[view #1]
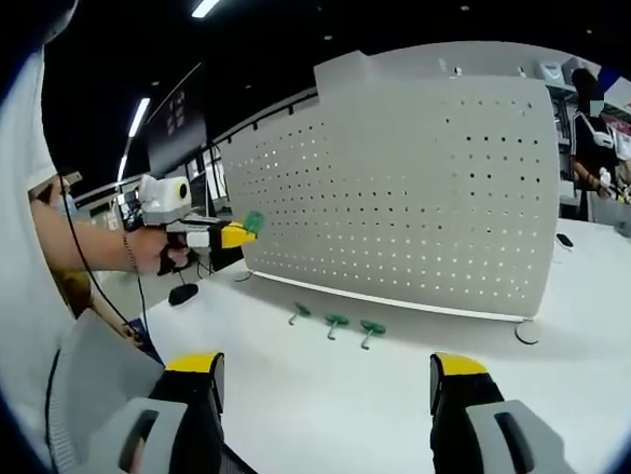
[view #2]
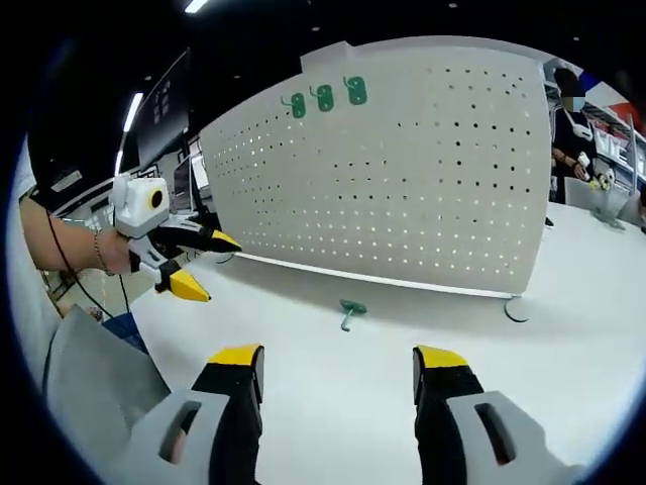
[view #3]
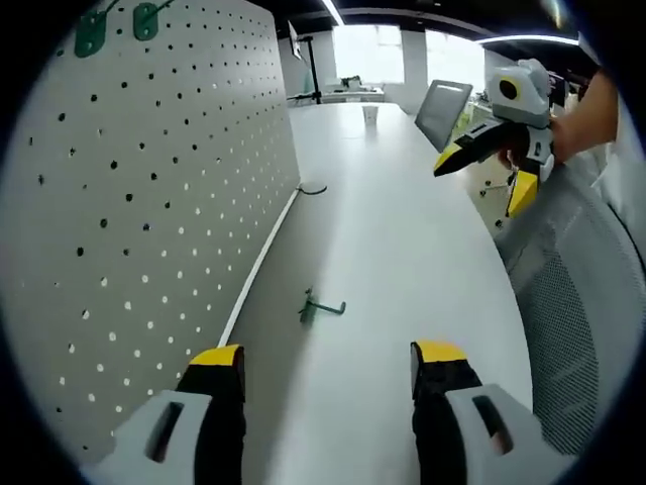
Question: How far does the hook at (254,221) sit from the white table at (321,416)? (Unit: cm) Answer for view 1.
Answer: 26.9

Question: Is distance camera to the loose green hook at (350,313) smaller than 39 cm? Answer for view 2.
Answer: yes

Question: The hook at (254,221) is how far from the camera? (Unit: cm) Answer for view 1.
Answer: 31.3

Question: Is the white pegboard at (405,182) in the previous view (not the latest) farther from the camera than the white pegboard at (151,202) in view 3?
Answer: yes

